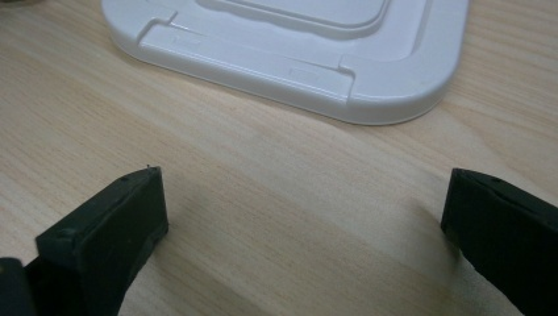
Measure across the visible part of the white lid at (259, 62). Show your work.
Actual size ~ 13.2 cm
Edge pixels: (148, 62), (457, 62)
Size in the image = 457 - 148 = 309 px
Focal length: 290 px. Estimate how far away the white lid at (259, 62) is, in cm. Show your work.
Depth = focal length * actual size / size in the image = 290 * 13.2 / 309 = 12.4 cm
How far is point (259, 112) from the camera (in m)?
0.12
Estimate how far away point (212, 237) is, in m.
0.10
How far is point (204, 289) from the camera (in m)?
0.09
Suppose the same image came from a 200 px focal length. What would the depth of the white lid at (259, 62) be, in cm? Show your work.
Depth = focal length * actual size / size in the image = 200 * 13.2 / 309 = 8.5 cm
